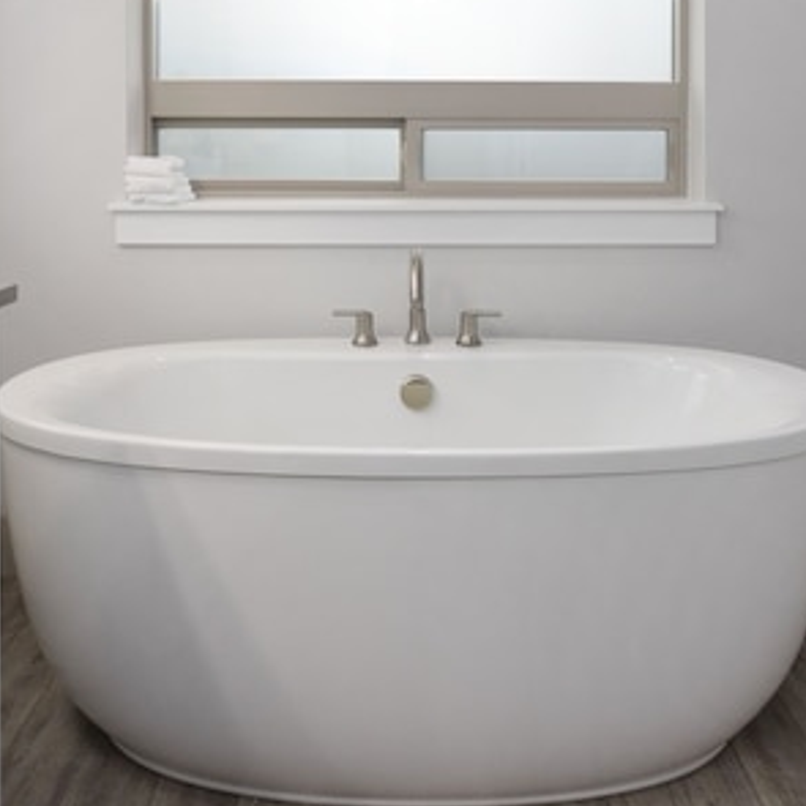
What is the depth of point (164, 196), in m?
3.094
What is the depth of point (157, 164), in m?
3.092
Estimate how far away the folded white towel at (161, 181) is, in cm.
308.4
